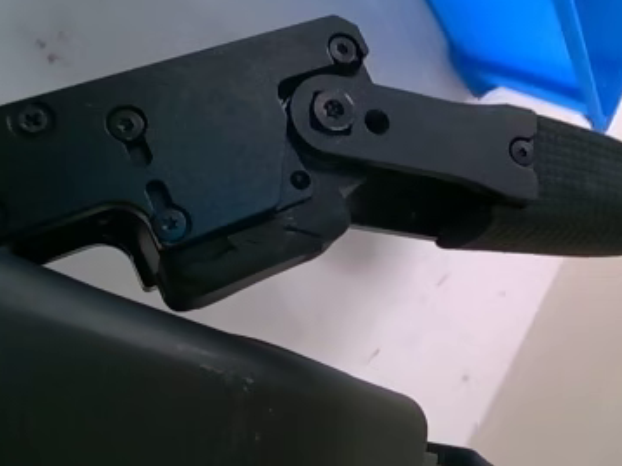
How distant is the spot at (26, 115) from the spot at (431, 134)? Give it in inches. 1.9 inches
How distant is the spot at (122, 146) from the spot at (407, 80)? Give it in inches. 8.4 inches
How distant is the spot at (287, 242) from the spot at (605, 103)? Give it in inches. 9.8 inches
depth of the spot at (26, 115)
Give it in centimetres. 7.5 centimetres
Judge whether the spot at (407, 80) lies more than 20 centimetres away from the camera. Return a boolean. true
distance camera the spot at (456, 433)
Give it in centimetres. 48.8 centimetres
